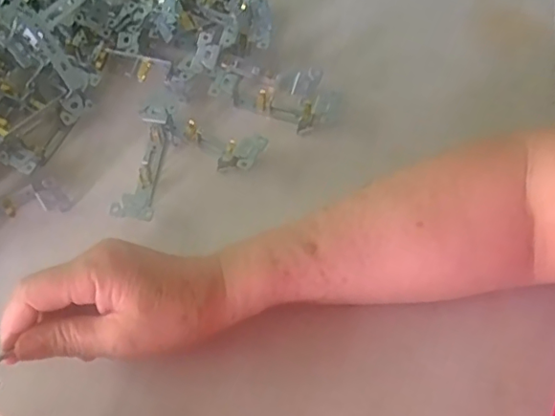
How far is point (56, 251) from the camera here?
401 mm

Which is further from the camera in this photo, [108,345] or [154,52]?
[154,52]

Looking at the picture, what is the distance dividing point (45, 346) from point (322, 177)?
24.5 centimetres

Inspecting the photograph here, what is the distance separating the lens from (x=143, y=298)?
311 mm

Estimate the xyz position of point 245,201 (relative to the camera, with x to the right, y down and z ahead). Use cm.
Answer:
(-2.5, -0.5, 42.5)

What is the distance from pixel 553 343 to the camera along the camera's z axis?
1.298 ft

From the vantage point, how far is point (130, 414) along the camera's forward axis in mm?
356

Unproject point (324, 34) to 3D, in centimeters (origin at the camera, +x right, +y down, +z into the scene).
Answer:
(4.3, -16.1, 52.1)

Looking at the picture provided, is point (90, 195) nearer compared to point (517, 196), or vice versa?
point (517, 196)

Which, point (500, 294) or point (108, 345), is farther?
point (500, 294)

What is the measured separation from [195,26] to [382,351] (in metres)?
0.314

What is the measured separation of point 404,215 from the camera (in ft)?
1.158

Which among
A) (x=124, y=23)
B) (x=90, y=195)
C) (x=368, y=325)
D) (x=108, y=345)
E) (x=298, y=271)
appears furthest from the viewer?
(x=124, y=23)

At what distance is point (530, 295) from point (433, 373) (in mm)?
91

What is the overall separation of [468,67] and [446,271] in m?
0.241

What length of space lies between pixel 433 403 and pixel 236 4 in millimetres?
345

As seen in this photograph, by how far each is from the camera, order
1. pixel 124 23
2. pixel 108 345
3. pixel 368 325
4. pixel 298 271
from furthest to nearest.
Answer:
pixel 124 23
pixel 368 325
pixel 298 271
pixel 108 345

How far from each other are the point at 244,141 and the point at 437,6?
25.0 cm

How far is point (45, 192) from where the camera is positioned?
403mm

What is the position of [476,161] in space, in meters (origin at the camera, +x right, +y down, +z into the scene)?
(0.128, -0.030, 0.371)

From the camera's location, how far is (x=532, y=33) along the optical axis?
533 mm

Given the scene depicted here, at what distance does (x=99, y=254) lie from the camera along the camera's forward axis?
31.4 cm

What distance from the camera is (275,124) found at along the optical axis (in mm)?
464
